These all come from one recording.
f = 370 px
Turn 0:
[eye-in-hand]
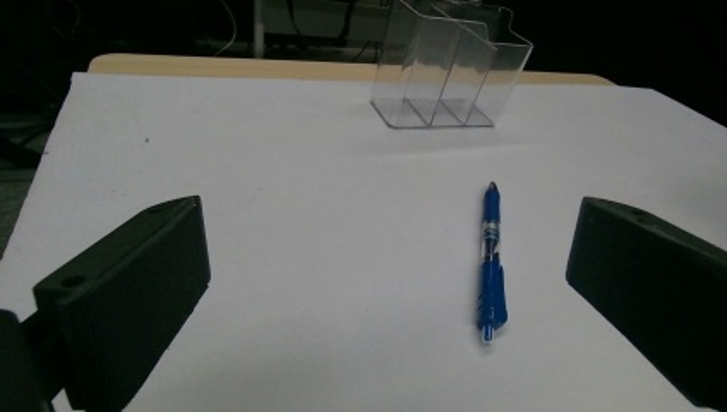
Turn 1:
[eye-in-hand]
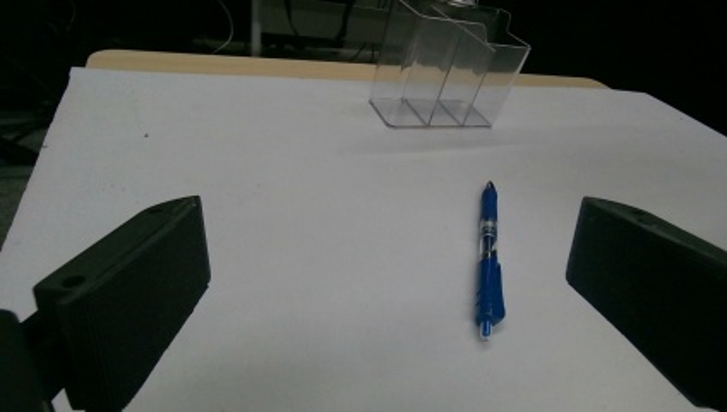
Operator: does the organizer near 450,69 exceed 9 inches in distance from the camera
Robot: Yes.
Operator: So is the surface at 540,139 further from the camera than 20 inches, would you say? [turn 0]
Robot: No.
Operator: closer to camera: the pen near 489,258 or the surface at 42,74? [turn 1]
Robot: pen near 489,258
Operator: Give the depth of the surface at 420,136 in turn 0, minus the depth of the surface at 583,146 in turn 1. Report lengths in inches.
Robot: -2.3
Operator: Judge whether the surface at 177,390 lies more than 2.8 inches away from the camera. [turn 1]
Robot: Yes.
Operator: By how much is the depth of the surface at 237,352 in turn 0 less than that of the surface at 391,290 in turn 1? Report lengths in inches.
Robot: 1.6
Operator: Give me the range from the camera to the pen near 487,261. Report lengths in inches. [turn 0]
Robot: 9.1
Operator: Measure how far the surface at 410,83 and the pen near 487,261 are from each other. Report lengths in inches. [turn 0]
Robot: 7.0
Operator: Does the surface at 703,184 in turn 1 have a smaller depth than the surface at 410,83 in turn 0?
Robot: No.
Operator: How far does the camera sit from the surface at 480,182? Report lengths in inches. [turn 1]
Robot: 12.4
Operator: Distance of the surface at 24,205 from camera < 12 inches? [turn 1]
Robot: Yes.
